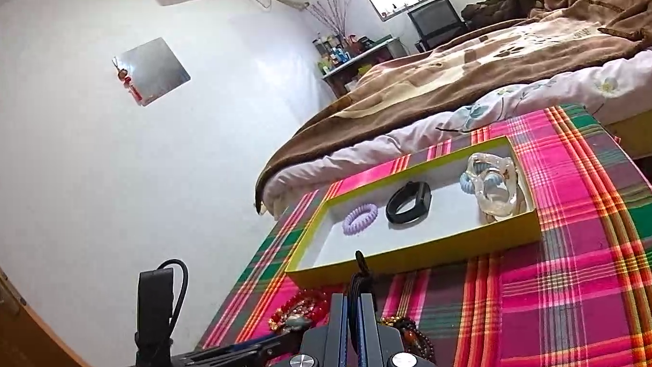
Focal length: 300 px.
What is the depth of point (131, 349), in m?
1.003
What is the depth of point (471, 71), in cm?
84.3
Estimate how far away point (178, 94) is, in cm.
140.4
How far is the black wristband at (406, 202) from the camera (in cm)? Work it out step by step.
Physical size ≈ 6.1 cm
Edge pixels: (386, 213), (430, 191)
Size in pixels = sqrt((430 - 386)^2 + (213 - 191)^2) = 49 px
Depth = focal length * physical size / size in pixels = 300 * 6.1 / 49 = 37.3 cm
